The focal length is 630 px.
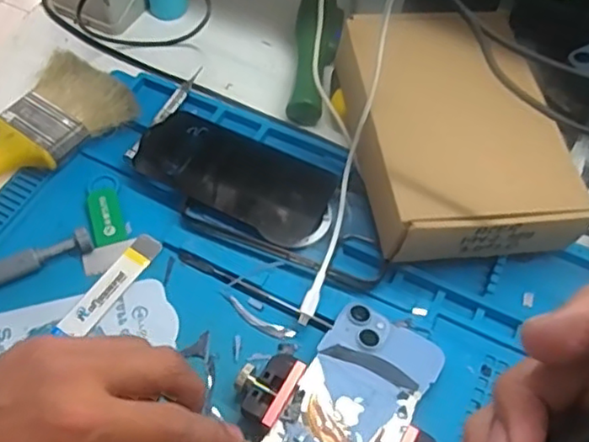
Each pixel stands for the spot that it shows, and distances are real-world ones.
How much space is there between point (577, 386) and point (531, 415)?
18 mm

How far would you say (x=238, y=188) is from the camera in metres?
0.453

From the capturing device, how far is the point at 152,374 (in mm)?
296

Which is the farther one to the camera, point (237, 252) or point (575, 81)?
point (575, 81)

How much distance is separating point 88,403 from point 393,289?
227 millimetres

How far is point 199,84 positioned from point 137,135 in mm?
78

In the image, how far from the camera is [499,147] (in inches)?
16.90

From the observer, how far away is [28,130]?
46.9cm

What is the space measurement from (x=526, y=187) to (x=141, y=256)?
258 mm

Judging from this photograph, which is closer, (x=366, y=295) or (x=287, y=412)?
(x=287, y=412)

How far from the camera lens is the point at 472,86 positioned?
0.458m

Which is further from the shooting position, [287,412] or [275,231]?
[275,231]

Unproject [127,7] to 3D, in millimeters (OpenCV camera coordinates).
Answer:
(-153, -196, 569)

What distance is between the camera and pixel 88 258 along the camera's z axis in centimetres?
43.6

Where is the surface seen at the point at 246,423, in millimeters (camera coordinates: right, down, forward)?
(-29, 122, 378)

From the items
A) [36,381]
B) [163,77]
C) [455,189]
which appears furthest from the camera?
[163,77]

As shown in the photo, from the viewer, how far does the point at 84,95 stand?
48.6cm

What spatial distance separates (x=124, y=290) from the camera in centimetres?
42.3

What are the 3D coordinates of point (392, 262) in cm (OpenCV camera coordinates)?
(6.3, 2.7, 42.0)

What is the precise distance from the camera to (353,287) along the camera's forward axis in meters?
0.426

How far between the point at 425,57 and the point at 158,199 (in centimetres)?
22.0

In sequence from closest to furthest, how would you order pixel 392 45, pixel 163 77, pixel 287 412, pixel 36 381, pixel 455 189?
pixel 36 381 → pixel 287 412 → pixel 455 189 → pixel 392 45 → pixel 163 77

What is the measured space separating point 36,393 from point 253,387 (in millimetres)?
140
